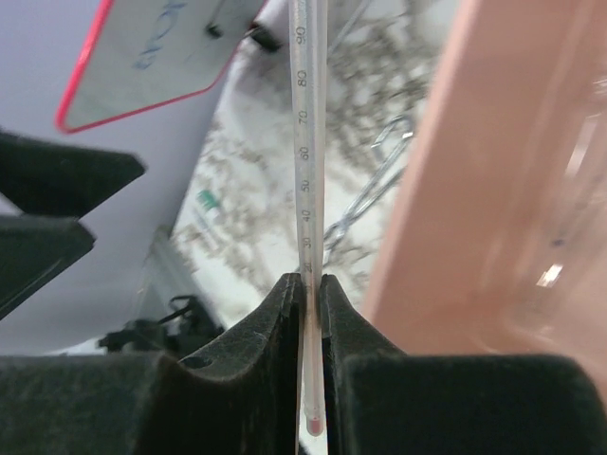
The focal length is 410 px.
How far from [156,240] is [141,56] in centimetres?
45.2

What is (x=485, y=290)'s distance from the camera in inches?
11.08

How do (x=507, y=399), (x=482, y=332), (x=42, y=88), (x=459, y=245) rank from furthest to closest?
(x=42, y=88), (x=482, y=332), (x=459, y=245), (x=507, y=399)

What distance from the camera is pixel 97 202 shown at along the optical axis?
0.252 meters

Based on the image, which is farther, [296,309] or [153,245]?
[153,245]

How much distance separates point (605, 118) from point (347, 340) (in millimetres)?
277

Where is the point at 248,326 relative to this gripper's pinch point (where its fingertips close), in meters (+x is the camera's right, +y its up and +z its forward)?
(-0.016, -0.003, -0.055)

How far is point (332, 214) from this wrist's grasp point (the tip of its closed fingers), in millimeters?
304

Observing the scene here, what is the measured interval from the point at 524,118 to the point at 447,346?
0.491 ft

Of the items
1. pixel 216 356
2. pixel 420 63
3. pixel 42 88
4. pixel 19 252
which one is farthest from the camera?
pixel 42 88

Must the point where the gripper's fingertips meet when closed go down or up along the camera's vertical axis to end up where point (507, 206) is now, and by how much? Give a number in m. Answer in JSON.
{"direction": "up", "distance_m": 0.034}

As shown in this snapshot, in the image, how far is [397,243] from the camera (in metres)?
0.212

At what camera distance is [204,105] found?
2.313ft

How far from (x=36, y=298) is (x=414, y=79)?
709mm

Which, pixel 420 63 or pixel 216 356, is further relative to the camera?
pixel 420 63

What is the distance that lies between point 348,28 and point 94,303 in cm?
66.3

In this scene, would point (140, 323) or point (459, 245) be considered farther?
point (140, 323)

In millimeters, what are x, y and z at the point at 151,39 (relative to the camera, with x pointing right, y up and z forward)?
(-138, 171, 381)

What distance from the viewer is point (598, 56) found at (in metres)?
0.262

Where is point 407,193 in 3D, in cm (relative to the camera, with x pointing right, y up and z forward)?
(5.3, 1.7, 20.9)

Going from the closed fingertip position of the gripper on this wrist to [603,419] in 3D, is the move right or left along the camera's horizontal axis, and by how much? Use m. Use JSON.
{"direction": "right", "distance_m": 0.019}

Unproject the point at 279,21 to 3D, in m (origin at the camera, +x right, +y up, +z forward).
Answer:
(-0.032, 0.281, 0.563)

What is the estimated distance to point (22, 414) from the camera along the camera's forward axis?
3.2cm

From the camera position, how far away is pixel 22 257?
0.161m

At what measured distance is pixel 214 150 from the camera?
2.162 ft

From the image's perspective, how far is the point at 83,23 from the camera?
0.563 meters

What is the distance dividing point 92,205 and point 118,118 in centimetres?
22.5
